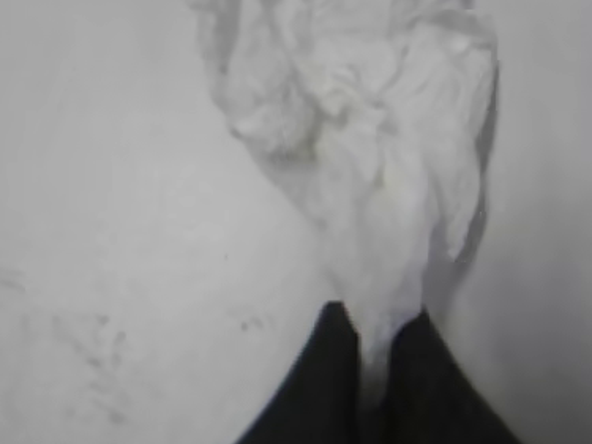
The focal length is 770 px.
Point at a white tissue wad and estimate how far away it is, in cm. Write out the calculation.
Pixel: (349, 51)
Opposite edges: (227, 120), (494, 56)
Size in pixels = √((494 − 227)² + (120 − 56)²) = 275 px
Actual size ≈ 4.7 cm
Distance = focal length × actual size / size in pixels = 770 × 4.7 / 275 = 13.2 cm
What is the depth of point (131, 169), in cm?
13.8
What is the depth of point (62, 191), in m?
0.137
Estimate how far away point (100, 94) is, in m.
0.138
